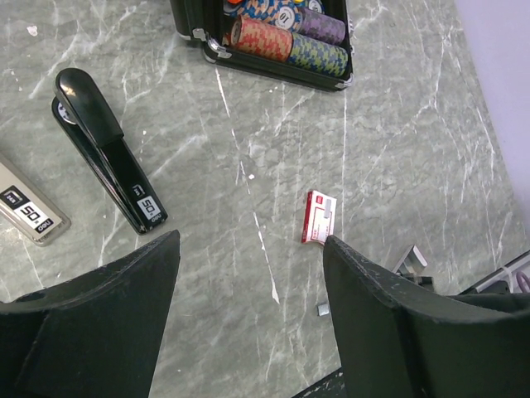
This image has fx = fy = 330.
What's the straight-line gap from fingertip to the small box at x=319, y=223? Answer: around 26.8 cm
